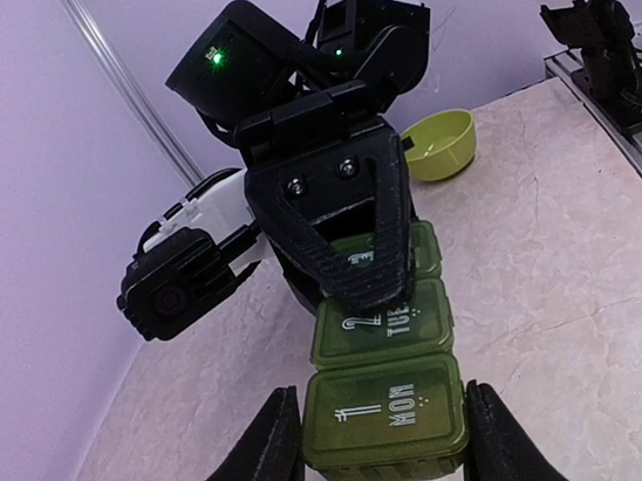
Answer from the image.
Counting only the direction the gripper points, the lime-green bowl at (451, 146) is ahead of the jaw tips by 0.374 m.
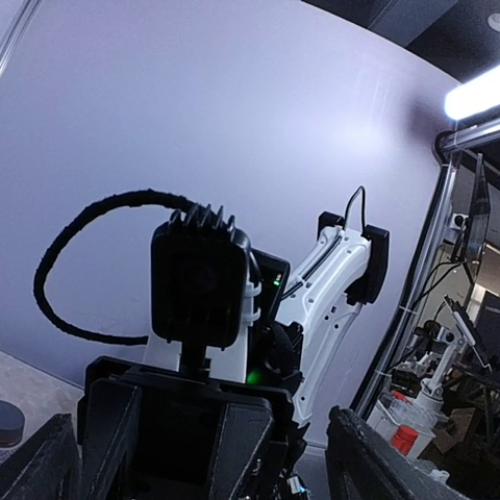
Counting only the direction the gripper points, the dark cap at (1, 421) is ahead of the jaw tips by 0.139 m.
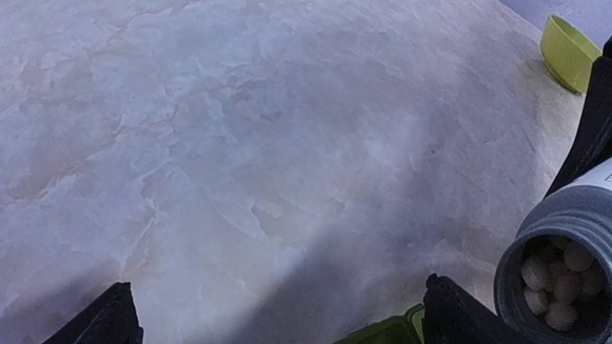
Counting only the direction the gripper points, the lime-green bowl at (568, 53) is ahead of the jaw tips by 0.242 m.
